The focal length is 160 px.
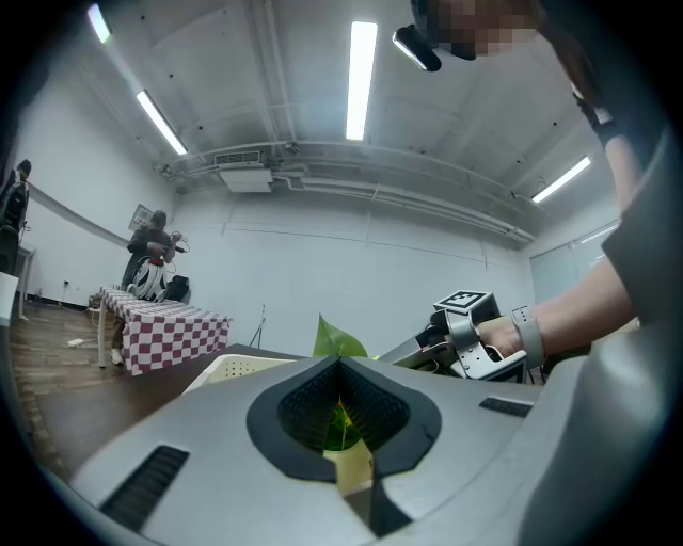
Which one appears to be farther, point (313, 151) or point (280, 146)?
point (313, 151)

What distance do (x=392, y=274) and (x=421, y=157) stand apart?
5.484 feet

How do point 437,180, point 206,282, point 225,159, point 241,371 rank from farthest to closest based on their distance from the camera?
point 437,180
point 206,282
point 225,159
point 241,371

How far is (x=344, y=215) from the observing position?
2.596 metres

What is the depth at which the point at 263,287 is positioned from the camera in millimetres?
2252

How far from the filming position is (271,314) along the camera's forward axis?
2.163 m

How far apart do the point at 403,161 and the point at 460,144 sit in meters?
1.007

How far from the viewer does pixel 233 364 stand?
0.222 m

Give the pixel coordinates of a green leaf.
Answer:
[339,339]

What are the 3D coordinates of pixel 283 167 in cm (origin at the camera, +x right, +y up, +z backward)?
(-89.0, 159.2, -215.8)

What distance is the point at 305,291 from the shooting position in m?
2.266

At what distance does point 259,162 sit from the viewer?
6.293 feet

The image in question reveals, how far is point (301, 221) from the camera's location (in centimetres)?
255.1

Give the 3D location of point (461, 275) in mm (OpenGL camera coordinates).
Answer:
(2066, -77, -2404)

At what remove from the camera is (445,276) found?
2391 millimetres

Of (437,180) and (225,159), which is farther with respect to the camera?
(437,180)

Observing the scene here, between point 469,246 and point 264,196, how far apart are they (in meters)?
3.938

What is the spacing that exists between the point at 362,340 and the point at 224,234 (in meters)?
2.870
